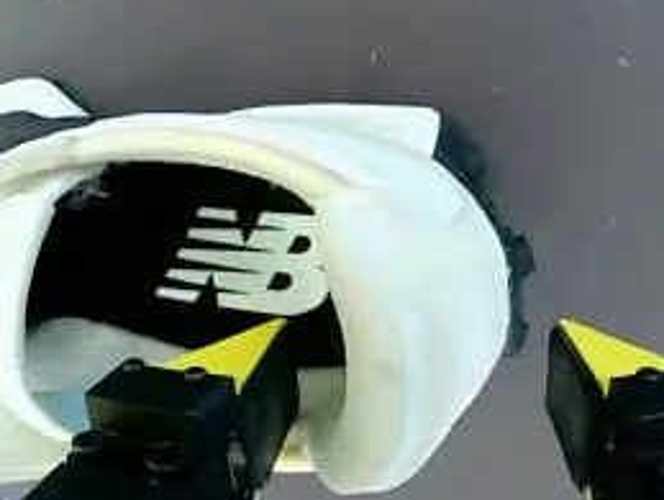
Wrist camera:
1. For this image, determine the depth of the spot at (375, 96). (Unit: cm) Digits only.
17.8
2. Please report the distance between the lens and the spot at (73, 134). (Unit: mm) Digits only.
107
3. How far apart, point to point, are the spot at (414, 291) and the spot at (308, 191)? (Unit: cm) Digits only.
2.7
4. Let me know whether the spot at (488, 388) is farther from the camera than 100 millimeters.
yes
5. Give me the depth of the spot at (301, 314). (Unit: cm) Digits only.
14.7
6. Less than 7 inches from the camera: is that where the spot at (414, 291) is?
yes
